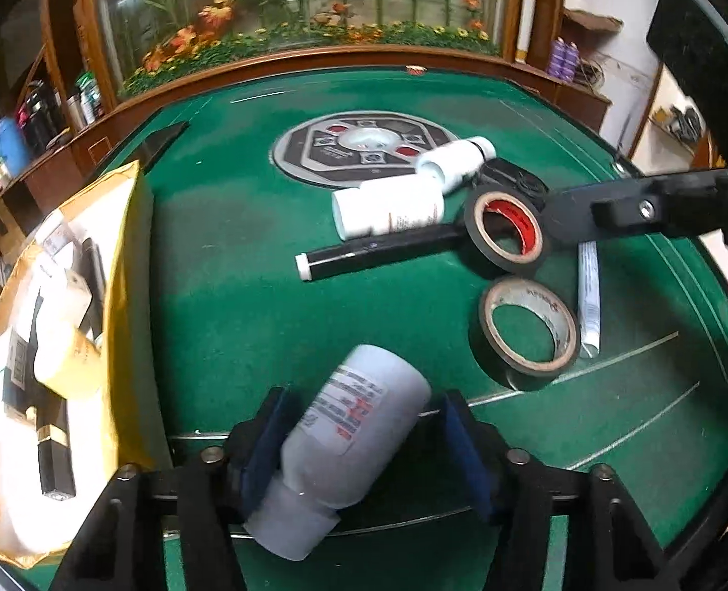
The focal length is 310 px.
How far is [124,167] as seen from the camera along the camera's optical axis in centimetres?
20.3

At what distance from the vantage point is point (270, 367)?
0.456 ft

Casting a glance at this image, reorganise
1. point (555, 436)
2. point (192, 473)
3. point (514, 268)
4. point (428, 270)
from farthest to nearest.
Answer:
point (428, 270)
point (514, 268)
point (555, 436)
point (192, 473)

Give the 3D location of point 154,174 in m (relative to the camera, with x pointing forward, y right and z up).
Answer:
(0.276, -0.238, 0.142)

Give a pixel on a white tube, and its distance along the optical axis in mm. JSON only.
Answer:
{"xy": [589, 298], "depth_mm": 149}

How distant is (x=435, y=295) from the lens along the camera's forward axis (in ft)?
0.542

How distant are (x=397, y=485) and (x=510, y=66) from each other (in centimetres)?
158.3

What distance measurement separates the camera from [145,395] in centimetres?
10.3

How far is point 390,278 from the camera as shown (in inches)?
6.79

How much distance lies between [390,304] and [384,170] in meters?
0.141

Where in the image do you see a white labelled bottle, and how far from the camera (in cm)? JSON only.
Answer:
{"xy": [349, 445], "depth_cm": 8.9}

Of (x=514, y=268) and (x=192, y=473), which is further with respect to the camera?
(x=514, y=268)

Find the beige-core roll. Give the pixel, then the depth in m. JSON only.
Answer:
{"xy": [525, 334], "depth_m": 0.149}

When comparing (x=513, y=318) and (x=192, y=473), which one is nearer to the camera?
(x=192, y=473)

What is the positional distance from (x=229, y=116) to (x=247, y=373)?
1.358 ft

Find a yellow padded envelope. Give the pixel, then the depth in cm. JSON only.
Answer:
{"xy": [128, 318], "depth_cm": 11.1}

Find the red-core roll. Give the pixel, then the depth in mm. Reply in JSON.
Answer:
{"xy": [508, 230], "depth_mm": 187}

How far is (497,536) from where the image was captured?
3.49 inches

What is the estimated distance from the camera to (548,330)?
151 mm

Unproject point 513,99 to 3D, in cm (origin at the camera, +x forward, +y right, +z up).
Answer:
(45.5, 28.4, 38.1)

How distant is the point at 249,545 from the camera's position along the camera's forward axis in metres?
0.087

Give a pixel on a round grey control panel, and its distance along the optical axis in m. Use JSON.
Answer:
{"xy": [364, 152], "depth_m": 0.269}

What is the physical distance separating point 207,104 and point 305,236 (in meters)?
0.484
